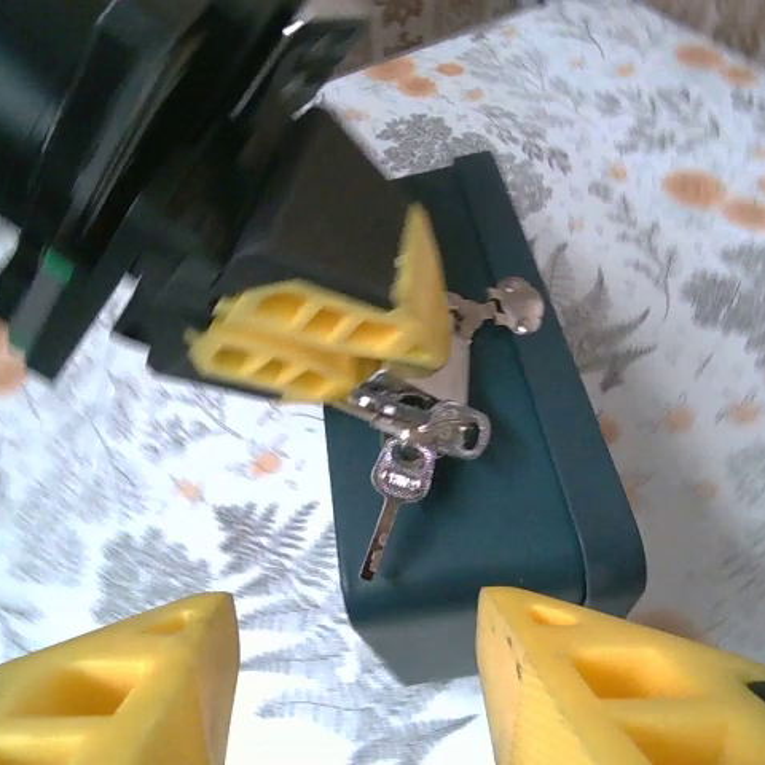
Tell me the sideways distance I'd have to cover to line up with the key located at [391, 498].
right: 0.9 centimetres
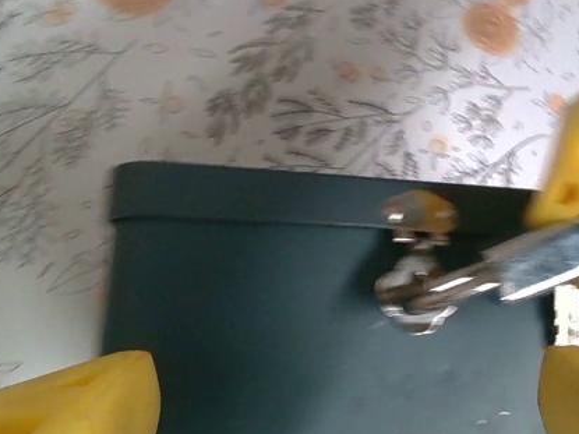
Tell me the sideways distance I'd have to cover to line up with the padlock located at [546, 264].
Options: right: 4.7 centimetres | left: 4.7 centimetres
right: 4.7 centimetres
